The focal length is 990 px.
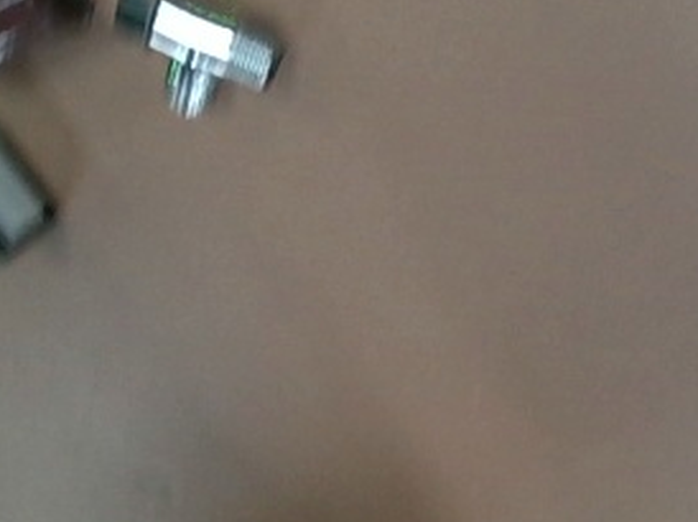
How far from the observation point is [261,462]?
0.502 meters

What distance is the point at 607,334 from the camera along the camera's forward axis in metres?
0.393

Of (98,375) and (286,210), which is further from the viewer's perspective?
(98,375)

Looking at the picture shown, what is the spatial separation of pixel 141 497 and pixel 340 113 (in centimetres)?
27.0

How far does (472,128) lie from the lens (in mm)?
365

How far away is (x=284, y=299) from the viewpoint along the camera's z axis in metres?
0.439

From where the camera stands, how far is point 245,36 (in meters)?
0.364

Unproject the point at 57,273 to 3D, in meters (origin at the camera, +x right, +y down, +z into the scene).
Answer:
(-0.132, 0.006, 0.476)

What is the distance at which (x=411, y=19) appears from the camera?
351mm

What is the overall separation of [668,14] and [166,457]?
13.31 inches

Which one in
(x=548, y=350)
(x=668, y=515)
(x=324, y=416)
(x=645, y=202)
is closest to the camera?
(x=645, y=202)

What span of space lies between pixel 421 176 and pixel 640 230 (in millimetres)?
86

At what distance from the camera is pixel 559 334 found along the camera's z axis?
1.315ft

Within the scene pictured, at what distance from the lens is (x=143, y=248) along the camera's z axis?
45.0cm

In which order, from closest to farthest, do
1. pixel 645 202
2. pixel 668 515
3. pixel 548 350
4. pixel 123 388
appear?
pixel 645 202, pixel 548 350, pixel 668 515, pixel 123 388

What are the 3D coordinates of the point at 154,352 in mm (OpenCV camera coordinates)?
(-90, 44, 484)

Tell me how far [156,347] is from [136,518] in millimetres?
129

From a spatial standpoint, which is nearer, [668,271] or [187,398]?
[668,271]

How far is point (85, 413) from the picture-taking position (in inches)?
20.59

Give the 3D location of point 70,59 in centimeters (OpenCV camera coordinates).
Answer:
(-10.8, -7.9, 40.9)

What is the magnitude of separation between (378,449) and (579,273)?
14.4cm

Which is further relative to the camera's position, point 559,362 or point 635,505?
point 635,505

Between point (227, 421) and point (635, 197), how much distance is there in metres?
0.236
